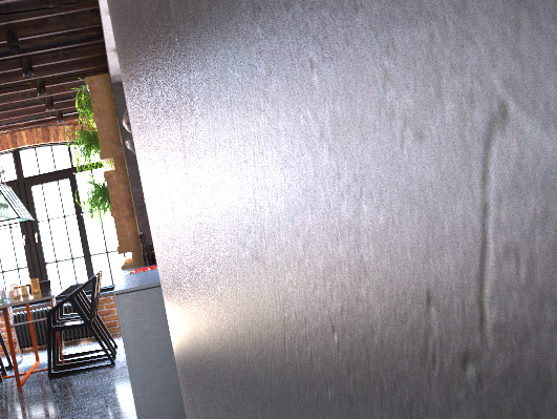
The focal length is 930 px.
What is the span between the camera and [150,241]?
7.80 m

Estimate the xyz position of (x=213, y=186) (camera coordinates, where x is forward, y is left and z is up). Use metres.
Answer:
(0.52, 0.04, 0.01)

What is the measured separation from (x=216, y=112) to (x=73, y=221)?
158ft

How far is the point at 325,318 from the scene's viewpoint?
0.26 meters

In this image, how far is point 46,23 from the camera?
20.9 feet

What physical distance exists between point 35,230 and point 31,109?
1.85 meters

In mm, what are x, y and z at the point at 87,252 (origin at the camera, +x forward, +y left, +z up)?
(11019, 2289, -517)

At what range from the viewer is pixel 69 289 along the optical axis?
36.3ft

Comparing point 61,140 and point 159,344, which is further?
point 61,140

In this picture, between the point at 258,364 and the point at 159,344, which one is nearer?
the point at 258,364

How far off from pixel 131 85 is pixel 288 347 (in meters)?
1.53

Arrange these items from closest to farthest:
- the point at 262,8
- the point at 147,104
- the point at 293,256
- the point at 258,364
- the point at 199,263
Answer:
the point at 262,8
the point at 293,256
the point at 258,364
the point at 199,263
the point at 147,104

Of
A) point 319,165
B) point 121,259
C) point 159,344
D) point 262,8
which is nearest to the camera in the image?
point 319,165

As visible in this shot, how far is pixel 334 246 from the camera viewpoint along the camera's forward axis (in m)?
0.23

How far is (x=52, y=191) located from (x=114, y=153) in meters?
40.6

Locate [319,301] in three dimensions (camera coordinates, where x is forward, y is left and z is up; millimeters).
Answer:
(266, -11, -26)

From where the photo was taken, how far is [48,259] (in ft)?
154

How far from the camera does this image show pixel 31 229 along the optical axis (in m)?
11.1

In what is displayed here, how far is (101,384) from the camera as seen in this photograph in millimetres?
7269

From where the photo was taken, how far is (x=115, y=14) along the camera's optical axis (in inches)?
78.1

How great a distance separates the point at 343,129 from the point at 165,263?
1658 mm

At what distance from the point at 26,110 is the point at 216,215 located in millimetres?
9754

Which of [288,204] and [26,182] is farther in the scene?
[26,182]
